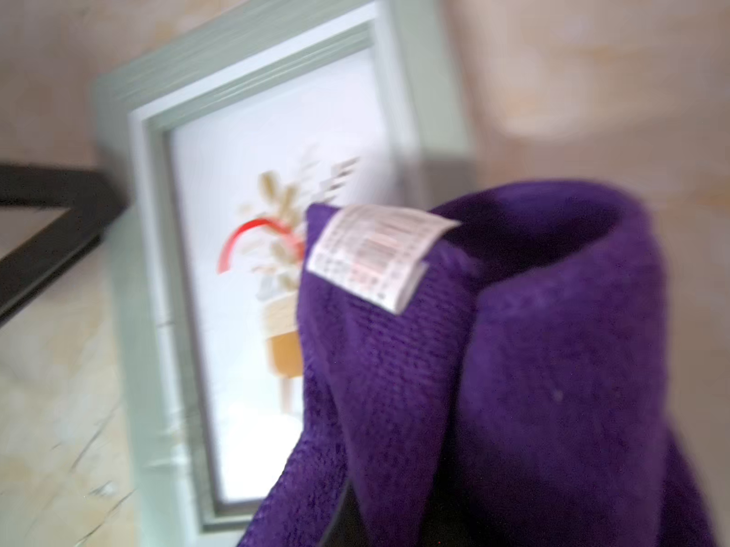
Query: Need the farther of the surface at (266, 119) and the surface at (700, 299) from the camera.
A. the surface at (700, 299) B. the surface at (266, 119)
Result: B
Query: Can you tell how far the surface at (150, 378) is from the camera?
A. 14.7 centimeters B. 7.0 centimeters
Result: A
Query: What's the length of the vector from the surface at (456, 63) to the surface at (680, 250)?
A. 1.2 centimeters B. 9.7 centimeters C. 2.4 centimeters D. 4.9 centimeters
Result: B
Query: Which one's further back, the surface at (456, 63) or the surface at (257, 162)?
A. the surface at (456, 63) B. the surface at (257, 162)
Result: B
Query: Does the surface at (680, 250) lie beyond 4.8 centimeters of the camera?
A. Yes B. No
Result: A
Query: Tell me how far into the scene the surface at (353, 188) sits, measured from the camera.
A. 12.2 centimeters B. 6.4 centimeters C. 44.3 centimeters D. 23.2 centimeters
Result: A
Query: How much is the distance from the surface at (257, 162) to the surface at (700, 299)?
A. 16.7 centimeters B. 9.6 centimeters
Result: A
Query: Using depth, how far is the surface at (353, 188) from the surface at (266, 119)?
A. 5.2 centimeters B. 10.9 centimeters
Result: A
